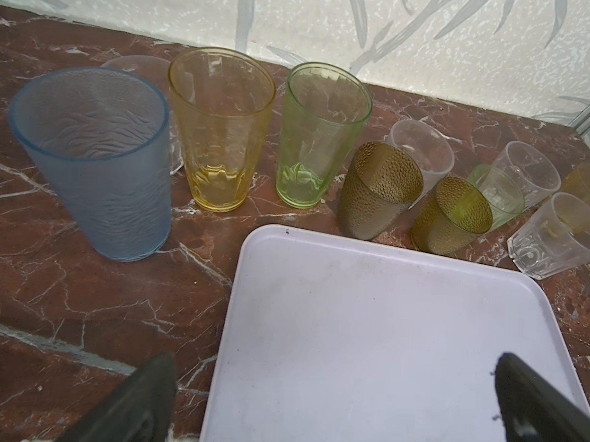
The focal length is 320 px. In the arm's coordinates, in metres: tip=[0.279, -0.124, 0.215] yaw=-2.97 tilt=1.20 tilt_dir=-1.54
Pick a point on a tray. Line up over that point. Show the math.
Tray: pixel (369, 333)
Where the gripper would land: (249, 440)
Gap right in the image ~ 0.103 m
Gap up in the image ~ 0.083 m
Image right, in the arm's axes = (cos(yaw), sin(yaw)) = (cos(-2.97), sin(-2.97)) = (-0.985, -0.171)
Image up, in the arm's axes = (-sin(yaw), cos(yaw)) = (0.171, -0.985)
Move = gap right * image right + gap up * image up = 0.103 * (-0.985, -0.171) + 0.083 * (0.171, -0.985) = (-0.087, -0.099) m
Goal = tip + move = (0.279, -0.124) + (-0.087, -0.099) = (0.192, -0.223) m
Distance to move = sqrt((-0.087)**2 + (-0.099)**2) = 0.132 m
Lined up before the move (within 0.02 m)? 0.132 >= 0.02, so no
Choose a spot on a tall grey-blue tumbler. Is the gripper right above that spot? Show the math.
Tall grey-blue tumbler: pixel (88, 117)
Where the gripper would land: (249, 440)
Gap right in the image ~ -0.164 m
Gap up in the image ~ 0.174 m
Image right, in the arm's axes = (cos(yaw), sin(yaw)) = (cos(-2.97), sin(-2.97)) = (-0.985, -0.171)
Image up, in the arm's axes = (-sin(yaw), cos(yaw)) = (0.171, -0.985)
Move = gap right * image right + gap up * image up = -0.164 * (-0.985, -0.171) + 0.174 * (0.171, -0.985) = (0.191, -0.143) m
Goal = tip + move = (0.279, -0.124) + (0.191, -0.143) = (0.470, -0.267) m
Distance to move = sqrt(0.191**2 + (-0.143)**2) = 0.239 m
Lined up (within 0.02 m)? 0.239 >= 0.02, so no
